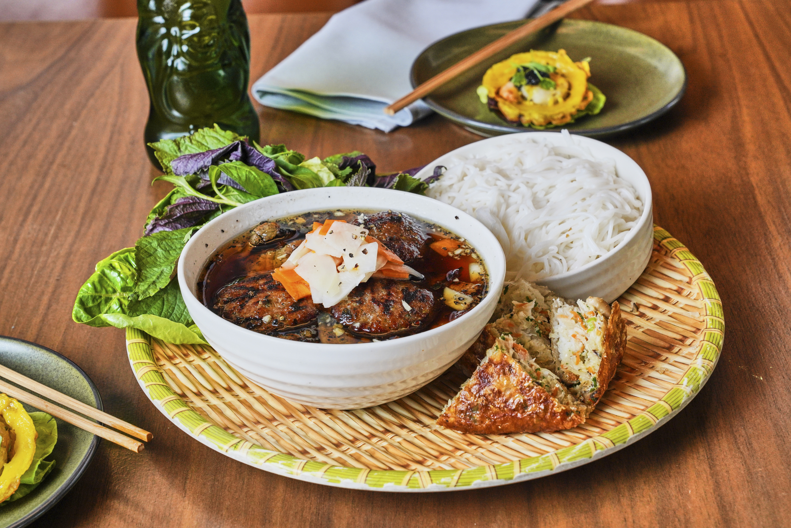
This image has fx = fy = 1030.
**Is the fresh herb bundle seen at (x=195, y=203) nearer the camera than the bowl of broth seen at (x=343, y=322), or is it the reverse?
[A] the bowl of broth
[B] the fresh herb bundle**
A

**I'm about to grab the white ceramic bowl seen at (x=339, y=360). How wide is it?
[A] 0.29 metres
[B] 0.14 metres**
B

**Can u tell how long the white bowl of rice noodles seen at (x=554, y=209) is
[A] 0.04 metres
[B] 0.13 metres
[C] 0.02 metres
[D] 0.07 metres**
B

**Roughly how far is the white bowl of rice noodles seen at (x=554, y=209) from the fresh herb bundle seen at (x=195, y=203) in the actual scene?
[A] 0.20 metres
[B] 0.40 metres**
A

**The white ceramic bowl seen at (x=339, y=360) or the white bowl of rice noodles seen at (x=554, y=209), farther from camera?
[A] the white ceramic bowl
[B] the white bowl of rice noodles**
B

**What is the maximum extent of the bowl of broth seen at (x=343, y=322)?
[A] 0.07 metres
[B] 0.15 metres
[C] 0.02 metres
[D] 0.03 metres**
B

